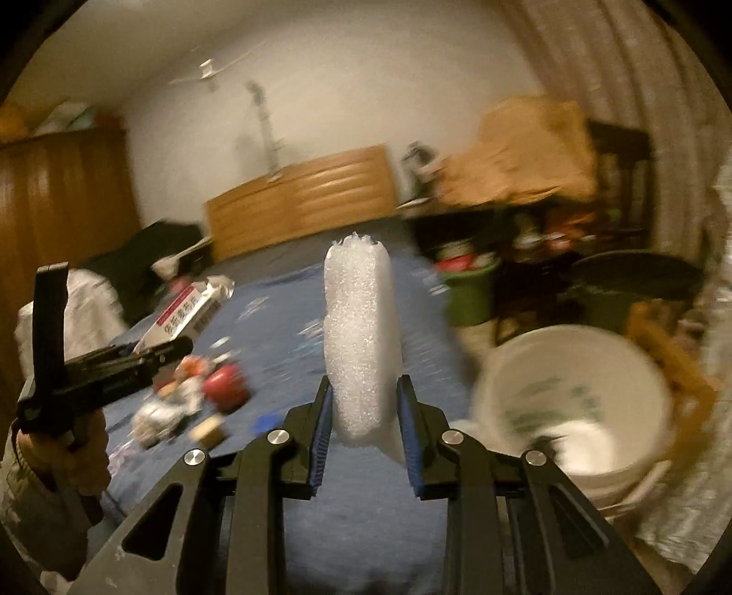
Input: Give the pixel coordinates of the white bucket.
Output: x=572, y=413
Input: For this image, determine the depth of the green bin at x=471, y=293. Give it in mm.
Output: 1317 mm
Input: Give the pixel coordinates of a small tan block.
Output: x=208, y=429
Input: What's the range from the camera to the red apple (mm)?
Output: 393 mm
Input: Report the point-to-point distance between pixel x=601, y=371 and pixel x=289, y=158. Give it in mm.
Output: 2156 mm
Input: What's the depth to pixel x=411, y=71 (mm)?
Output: 1475 mm
